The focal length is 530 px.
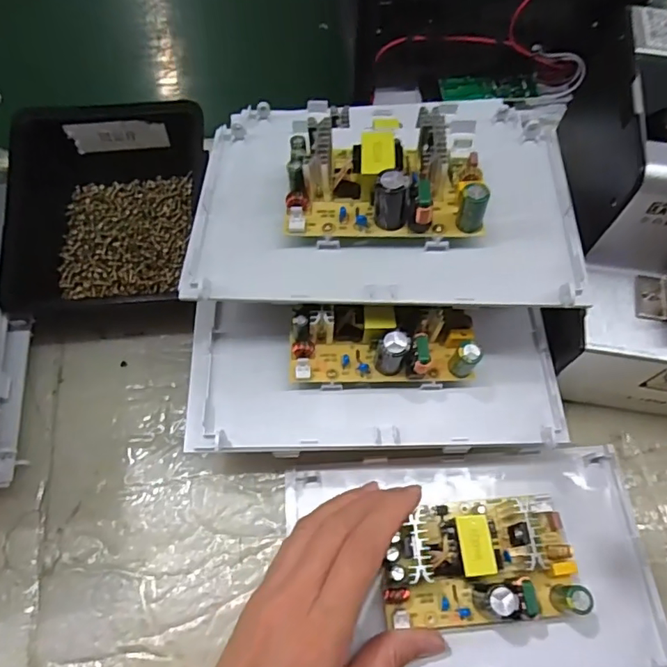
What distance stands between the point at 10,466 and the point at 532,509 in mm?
291

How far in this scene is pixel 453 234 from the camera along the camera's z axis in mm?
262

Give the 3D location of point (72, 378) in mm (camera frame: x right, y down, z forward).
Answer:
(-167, 29, 336)

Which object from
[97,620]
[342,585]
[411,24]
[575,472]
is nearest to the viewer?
[342,585]

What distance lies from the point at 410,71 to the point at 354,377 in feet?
1.052

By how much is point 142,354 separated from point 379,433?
0.168 m

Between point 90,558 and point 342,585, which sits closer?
point 342,585

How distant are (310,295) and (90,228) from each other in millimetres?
196

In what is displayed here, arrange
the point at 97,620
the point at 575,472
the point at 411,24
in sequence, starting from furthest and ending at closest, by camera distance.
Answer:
the point at 411,24 > the point at 575,472 > the point at 97,620

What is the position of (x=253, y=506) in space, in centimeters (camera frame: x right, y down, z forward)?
(-4.7, 10.0, 30.5)

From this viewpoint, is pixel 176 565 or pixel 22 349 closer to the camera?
pixel 176 565

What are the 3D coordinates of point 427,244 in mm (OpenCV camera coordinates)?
(48, -45, 267)

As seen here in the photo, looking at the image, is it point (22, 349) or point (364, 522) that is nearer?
point (364, 522)

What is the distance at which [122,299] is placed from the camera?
352 millimetres

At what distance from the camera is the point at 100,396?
0.330m

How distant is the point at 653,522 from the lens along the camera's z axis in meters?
0.306

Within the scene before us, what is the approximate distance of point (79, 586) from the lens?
285 millimetres

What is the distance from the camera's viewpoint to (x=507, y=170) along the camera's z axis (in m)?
0.294

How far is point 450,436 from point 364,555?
0.078 meters

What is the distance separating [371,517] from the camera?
25.6cm

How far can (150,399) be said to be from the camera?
1.083 feet

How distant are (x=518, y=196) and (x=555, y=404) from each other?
11.6 centimetres

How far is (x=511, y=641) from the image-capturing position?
0.276 meters
